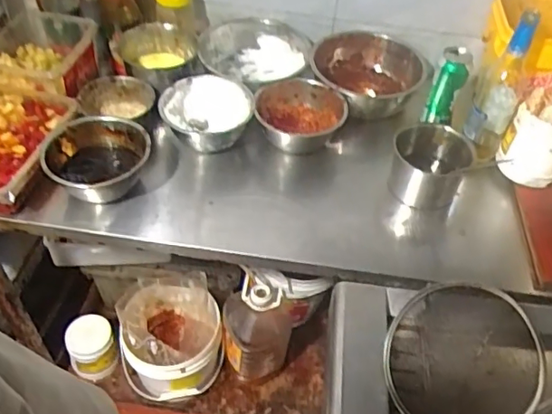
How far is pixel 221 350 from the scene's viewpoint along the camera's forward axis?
4.684 ft

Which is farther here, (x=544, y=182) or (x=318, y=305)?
(x=318, y=305)

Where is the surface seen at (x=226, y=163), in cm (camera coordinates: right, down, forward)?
(-9.5, -8.5, 106.8)

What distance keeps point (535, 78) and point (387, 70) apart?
347 mm

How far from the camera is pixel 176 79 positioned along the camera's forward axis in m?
1.11

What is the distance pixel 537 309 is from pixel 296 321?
82.9 centimetres

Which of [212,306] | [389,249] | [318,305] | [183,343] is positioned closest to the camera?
[389,249]

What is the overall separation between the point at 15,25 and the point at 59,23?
0.10m

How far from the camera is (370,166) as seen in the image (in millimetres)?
1127

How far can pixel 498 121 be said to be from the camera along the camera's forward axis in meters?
1.07

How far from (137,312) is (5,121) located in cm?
53.6

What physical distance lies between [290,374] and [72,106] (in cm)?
90.0

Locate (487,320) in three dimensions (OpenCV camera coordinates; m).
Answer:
(0.323, 0.174, 0.844)

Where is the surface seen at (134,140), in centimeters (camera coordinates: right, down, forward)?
(-25.6, -12.0, 100.0)

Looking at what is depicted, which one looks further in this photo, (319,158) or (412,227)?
(319,158)

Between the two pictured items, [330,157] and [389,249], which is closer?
[389,249]

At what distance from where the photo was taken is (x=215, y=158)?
3.508 ft

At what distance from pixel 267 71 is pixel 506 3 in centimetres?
52.2

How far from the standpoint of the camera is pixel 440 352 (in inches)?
32.26

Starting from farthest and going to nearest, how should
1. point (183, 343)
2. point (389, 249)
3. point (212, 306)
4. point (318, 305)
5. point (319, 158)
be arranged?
1. point (318, 305)
2. point (212, 306)
3. point (183, 343)
4. point (319, 158)
5. point (389, 249)

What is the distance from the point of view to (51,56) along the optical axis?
4.067 feet

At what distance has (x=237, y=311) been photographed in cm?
130.5

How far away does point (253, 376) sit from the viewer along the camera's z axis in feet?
4.78
